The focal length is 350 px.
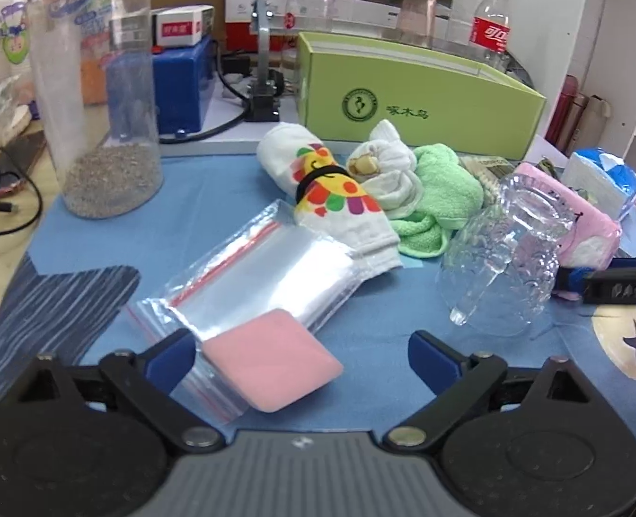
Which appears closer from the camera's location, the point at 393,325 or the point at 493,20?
the point at 393,325

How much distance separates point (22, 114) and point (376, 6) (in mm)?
598

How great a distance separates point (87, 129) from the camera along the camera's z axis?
0.628 ft

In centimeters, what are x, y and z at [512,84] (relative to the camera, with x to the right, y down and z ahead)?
(25.5, -22.3, 36.5)

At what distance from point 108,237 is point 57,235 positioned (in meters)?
0.050

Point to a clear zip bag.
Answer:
[257,279]

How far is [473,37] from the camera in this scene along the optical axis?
0.436 meters

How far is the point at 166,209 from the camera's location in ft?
0.839

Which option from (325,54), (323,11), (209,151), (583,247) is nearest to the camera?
(583,247)

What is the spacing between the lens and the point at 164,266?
8.39 inches

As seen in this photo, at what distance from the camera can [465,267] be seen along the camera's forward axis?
192 mm

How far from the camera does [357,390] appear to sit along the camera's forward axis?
0.556 ft

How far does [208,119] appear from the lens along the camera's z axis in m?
0.352

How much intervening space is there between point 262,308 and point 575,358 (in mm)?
214

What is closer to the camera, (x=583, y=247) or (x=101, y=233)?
(x=583, y=247)

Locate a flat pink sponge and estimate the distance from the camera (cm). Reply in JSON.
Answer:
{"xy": [273, 371], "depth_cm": 14.2}

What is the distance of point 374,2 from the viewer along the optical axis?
0.475 m

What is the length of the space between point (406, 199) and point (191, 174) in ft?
0.607

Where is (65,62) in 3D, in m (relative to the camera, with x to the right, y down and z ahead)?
(-0.158, -0.123, 0.153)
